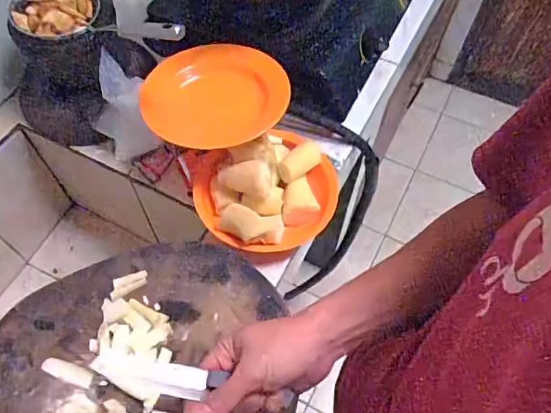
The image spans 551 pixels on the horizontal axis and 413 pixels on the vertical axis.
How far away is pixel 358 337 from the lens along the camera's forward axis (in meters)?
0.424

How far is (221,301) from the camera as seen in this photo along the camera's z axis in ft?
1.921

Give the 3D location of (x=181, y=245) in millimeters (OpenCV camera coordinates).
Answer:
(-129, 54, 631)

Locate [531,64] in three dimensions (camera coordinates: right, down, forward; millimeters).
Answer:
(920, -515, 1740)

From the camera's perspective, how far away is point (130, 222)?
3.310ft

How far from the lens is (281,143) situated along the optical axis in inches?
28.05

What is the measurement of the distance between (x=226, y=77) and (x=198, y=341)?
390 mm

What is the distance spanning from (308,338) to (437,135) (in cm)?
159.2

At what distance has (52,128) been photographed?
777 mm

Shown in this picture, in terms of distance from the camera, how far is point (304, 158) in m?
0.714

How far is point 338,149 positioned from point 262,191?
17.0cm

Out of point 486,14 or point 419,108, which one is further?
point 419,108

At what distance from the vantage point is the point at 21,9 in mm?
666

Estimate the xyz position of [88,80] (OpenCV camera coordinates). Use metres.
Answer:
(-0.295, -0.199, 0.718)

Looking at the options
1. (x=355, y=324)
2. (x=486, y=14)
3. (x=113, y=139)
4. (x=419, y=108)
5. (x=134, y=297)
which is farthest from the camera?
(x=419, y=108)

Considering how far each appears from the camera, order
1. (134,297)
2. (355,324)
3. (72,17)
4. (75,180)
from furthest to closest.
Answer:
(75,180) > (72,17) > (134,297) > (355,324)

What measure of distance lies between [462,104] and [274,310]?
5.040ft

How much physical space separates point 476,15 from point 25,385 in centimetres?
165.7

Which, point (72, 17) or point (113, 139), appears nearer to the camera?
point (72, 17)

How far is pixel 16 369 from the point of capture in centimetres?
53.8

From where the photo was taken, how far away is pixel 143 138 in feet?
2.422

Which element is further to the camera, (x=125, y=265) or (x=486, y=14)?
(x=486, y=14)

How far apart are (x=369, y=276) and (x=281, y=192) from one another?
0.263 metres
